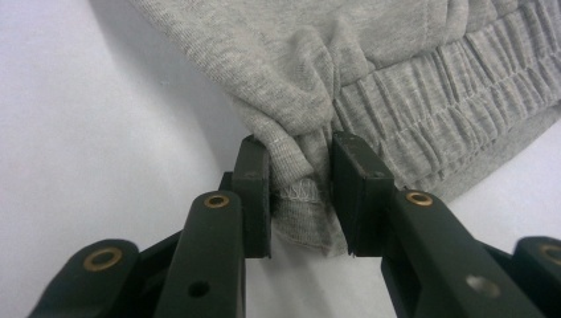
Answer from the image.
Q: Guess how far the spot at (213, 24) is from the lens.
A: 3.5 inches.
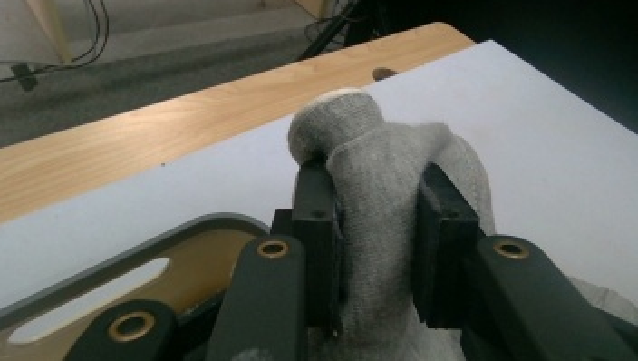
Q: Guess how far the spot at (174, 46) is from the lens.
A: 65.0 inches.
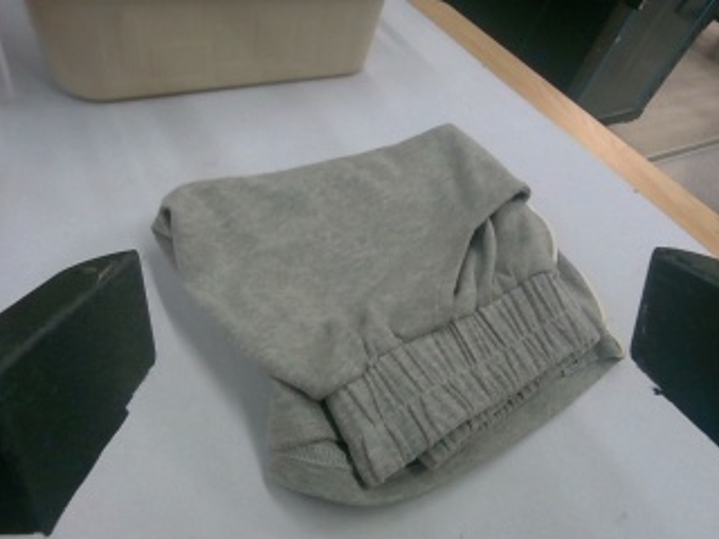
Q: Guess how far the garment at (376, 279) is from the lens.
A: 10.4 inches.
